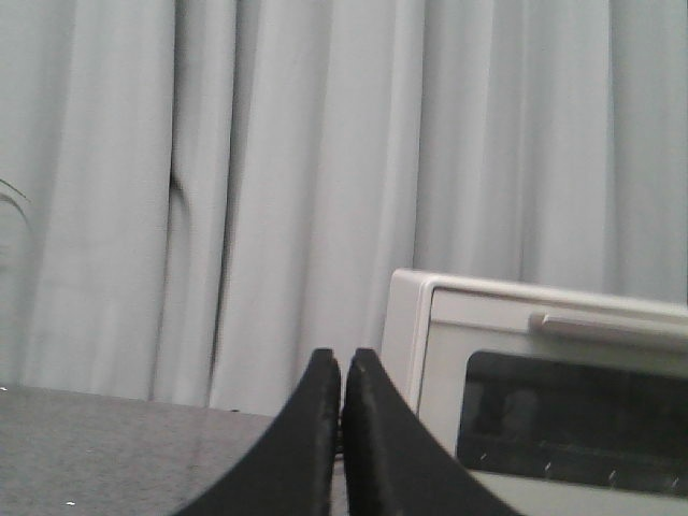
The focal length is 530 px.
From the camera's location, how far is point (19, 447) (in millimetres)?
496

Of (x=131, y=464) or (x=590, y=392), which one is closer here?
(x=590, y=392)

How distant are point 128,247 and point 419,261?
1.260 ft

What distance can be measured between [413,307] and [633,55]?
1.815 feet

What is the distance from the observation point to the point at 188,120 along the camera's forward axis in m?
0.70

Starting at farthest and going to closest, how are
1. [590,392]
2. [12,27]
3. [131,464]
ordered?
[12,27] > [131,464] > [590,392]

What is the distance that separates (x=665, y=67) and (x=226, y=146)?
0.61m

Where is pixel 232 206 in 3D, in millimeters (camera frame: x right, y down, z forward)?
(-148, -39, 701)

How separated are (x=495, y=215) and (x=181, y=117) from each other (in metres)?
0.44

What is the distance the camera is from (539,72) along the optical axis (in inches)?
28.45

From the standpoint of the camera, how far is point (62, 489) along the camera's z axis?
0.43 meters

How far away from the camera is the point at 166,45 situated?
27.17 inches

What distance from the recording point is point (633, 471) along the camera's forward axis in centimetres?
40.4

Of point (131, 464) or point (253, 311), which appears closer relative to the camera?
point (131, 464)

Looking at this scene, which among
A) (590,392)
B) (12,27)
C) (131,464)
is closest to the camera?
(590,392)

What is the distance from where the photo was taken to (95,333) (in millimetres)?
680

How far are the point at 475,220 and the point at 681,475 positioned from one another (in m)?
0.37

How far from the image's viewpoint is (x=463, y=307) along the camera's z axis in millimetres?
404

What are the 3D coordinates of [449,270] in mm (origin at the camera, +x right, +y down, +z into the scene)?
(142, 46, 714)

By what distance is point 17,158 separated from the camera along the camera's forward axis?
668mm

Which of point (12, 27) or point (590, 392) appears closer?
point (590, 392)

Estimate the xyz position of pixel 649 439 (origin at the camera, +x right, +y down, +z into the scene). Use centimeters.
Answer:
(23.0, 15.3, 40.3)
